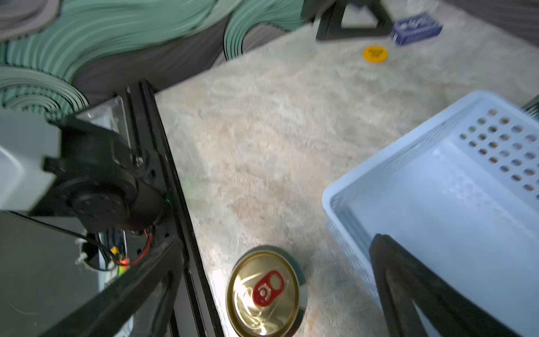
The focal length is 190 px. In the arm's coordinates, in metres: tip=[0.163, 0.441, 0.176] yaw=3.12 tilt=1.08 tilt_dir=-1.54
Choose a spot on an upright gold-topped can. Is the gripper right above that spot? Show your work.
Upright gold-topped can: pixel (264, 295)
Going straight down, the gripper lands at: (284, 290)
Offset right in the picture ≈ -0.018 m
Offset up in the picture ≈ -0.003 m
Picture right, in the arm's axes = (cos(yaw), sin(yaw)) = (cos(3.12), sin(3.12)) = (-1.000, 0.022)
Picture up, in the arm's axes = (-sin(yaw), cos(yaw)) = (-0.022, -1.000)
Move = offset right × picture right + offset up × picture up = -0.018 × (-1.000, 0.022) + (-0.003) × (-0.022, -1.000) = (0.018, 0.003) m
Target = tip + move = (0.163, 0.441) + (0.018, 0.003) = (0.181, 0.444) m
Length of the move = √(0.018² + 0.003²) = 0.018 m
Lined up (within 0.02 m)? 0.018 < 0.02, so yes
